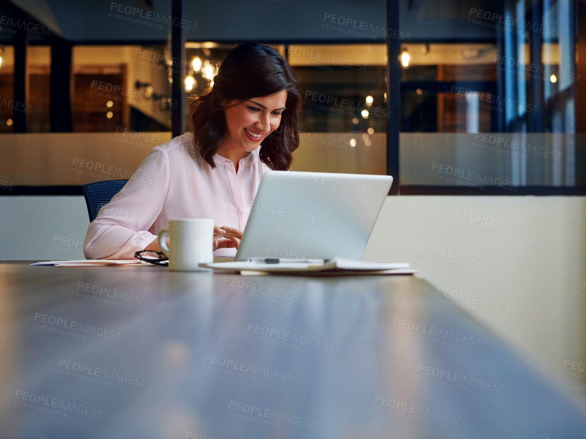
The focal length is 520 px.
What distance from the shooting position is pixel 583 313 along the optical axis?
9.37 ft

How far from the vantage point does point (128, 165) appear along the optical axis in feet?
10.8

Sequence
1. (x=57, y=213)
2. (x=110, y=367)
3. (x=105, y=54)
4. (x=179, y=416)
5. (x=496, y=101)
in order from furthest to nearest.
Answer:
(x=105, y=54) → (x=496, y=101) → (x=57, y=213) → (x=110, y=367) → (x=179, y=416)

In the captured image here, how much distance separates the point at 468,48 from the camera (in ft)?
13.3

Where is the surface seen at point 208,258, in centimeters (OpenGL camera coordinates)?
(-19, -9, -118)

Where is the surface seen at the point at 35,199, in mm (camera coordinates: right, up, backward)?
(-1442, 112, -2903)

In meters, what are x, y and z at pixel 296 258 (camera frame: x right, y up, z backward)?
(0.01, -0.09, -1.24)

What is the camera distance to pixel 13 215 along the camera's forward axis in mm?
2905

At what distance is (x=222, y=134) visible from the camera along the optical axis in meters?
1.93

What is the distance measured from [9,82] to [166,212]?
2.85 m

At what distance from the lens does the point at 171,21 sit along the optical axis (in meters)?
3.08

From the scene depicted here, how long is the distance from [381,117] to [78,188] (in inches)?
90.7

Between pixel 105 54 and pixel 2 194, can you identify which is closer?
pixel 2 194

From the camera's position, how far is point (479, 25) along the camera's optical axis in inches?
160

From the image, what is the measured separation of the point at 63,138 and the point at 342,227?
2.71 metres

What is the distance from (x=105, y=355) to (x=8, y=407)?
0.34 feet

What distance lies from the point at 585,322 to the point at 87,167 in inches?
122

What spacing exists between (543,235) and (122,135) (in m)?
2.58

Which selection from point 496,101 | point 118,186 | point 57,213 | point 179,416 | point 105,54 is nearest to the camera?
point 179,416

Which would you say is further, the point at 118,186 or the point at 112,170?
the point at 112,170

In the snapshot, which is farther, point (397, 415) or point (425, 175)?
point (425, 175)

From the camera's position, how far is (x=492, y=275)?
287 cm

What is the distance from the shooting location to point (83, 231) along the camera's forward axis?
9.41ft
